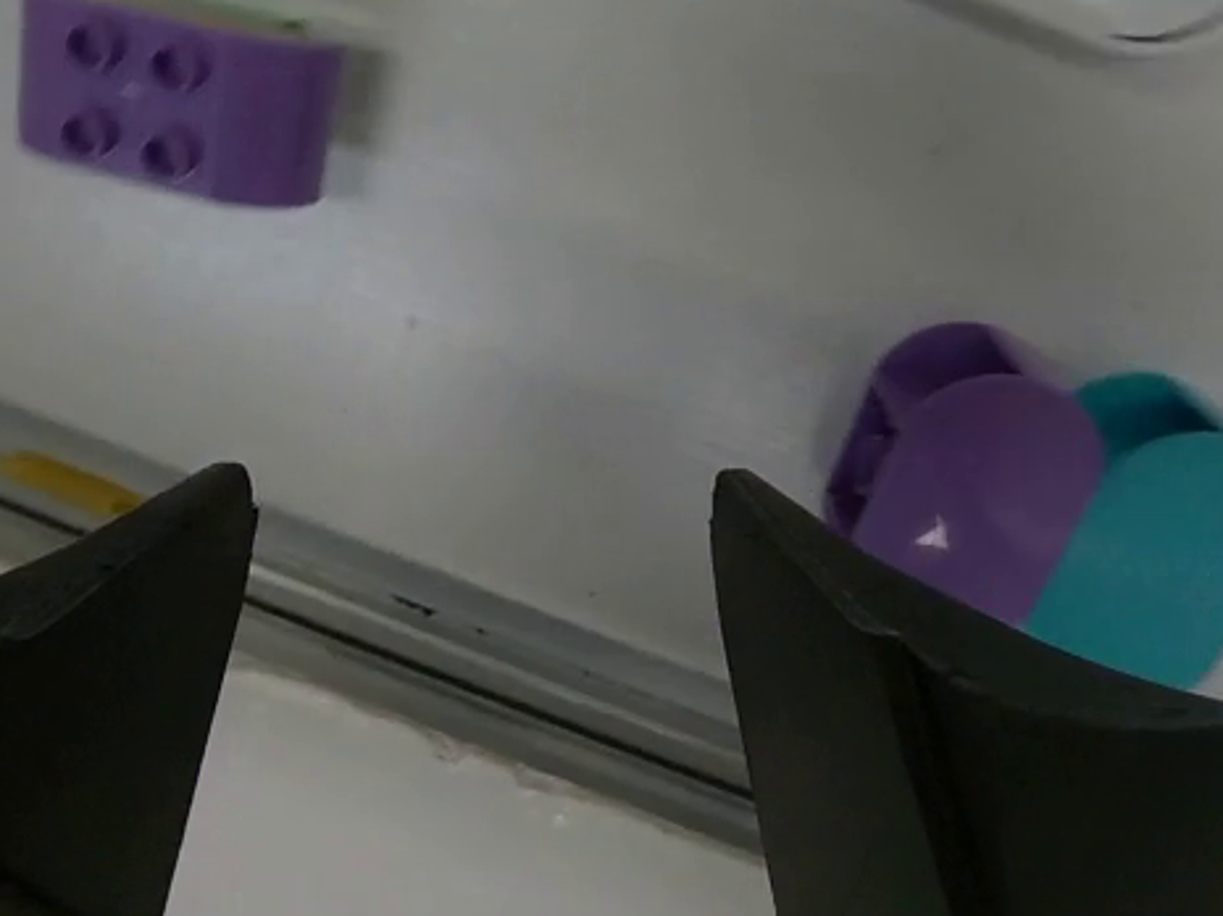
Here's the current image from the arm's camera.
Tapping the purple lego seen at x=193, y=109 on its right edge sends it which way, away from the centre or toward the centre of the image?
away from the centre

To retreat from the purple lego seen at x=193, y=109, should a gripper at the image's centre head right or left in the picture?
right

